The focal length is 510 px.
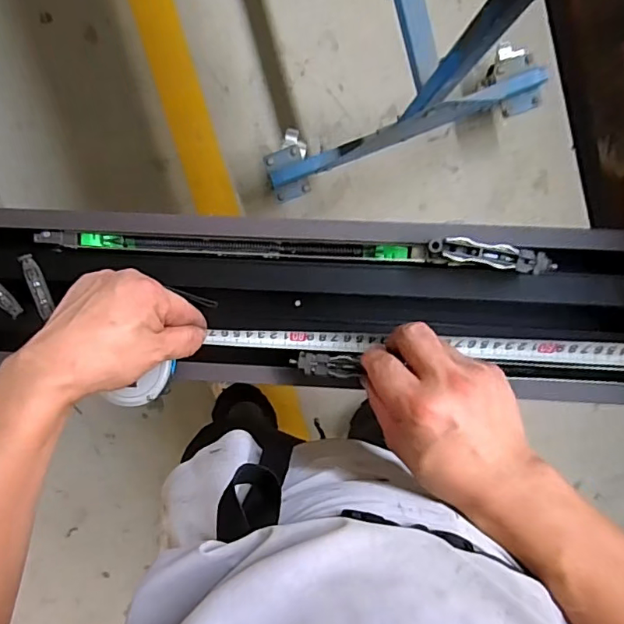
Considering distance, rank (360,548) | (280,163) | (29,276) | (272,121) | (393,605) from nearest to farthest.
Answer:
(393,605) < (360,548) < (29,276) < (280,163) < (272,121)

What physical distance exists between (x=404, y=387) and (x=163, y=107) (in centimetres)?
115.1

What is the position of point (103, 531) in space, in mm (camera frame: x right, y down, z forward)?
(-619, 652, 1346)

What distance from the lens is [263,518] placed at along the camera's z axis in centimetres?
33.1

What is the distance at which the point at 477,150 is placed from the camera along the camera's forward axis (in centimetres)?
136.2

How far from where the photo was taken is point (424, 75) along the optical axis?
3.242 ft

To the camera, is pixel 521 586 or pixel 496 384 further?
pixel 496 384

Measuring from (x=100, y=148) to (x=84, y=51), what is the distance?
238 millimetres

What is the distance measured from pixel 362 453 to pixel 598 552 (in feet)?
0.67

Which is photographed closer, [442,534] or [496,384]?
[442,534]

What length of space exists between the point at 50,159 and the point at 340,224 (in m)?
1.06

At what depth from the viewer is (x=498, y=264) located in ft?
1.41

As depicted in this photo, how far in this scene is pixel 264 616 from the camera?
0.25 metres

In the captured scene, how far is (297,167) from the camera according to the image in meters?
1.19

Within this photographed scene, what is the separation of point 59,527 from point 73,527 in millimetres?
40

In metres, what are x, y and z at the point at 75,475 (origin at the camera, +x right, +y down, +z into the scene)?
(-0.674, 0.467, 1.305)

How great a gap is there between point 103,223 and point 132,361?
17.7 centimetres

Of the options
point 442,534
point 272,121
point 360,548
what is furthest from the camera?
point 272,121

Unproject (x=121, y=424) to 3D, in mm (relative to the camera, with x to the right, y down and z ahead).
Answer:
(-534, 316, 1319)

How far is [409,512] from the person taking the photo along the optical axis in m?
0.35

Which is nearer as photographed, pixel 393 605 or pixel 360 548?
pixel 393 605

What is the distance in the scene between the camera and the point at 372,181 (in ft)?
4.40

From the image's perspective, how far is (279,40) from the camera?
1311mm
